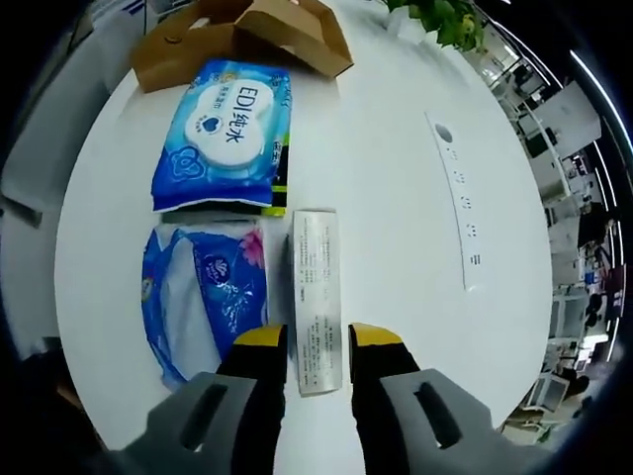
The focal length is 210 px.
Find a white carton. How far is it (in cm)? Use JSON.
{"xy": [315, 228], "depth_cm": 12.6}
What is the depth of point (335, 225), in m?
0.130
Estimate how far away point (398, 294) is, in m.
0.195
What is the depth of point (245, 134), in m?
0.152
